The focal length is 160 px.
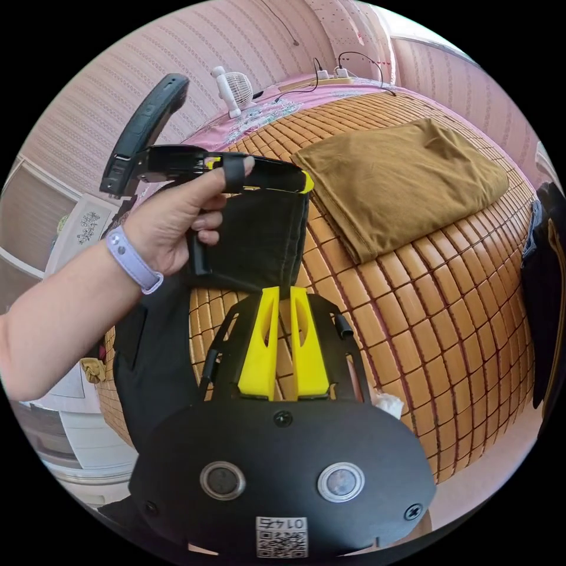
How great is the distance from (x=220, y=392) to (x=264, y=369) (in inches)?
0.81

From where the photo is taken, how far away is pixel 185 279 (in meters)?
0.23

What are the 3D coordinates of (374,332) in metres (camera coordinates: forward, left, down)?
(0.130, -0.079, 0.038)

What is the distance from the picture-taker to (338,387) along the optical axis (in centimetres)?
5.7

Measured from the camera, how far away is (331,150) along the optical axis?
18.0 centimetres

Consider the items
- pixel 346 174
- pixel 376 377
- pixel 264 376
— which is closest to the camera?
pixel 264 376

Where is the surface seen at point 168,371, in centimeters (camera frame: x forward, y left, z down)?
(21.2, 19.1, 13.6)

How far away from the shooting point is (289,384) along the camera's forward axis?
150mm

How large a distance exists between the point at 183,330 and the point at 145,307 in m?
0.16

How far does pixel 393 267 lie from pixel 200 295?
0.24 meters

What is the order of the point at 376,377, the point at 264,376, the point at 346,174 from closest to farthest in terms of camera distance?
1. the point at 264,376
2. the point at 376,377
3. the point at 346,174

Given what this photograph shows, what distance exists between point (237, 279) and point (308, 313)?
0.406 feet

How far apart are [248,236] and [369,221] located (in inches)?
5.49

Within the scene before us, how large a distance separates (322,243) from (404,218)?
0.286ft

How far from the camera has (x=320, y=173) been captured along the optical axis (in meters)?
0.19

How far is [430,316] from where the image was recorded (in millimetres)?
111

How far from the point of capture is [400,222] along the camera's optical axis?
0.12 m

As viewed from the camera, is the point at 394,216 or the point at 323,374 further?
the point at 394,216

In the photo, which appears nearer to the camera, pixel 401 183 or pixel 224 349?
pixel 224 349

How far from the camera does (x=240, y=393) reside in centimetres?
5.6

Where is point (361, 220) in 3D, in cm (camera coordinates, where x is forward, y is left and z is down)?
(14.5, -7.6, -6.8)

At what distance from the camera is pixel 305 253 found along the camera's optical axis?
174 mm

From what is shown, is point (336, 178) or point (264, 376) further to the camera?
point (336, 178)
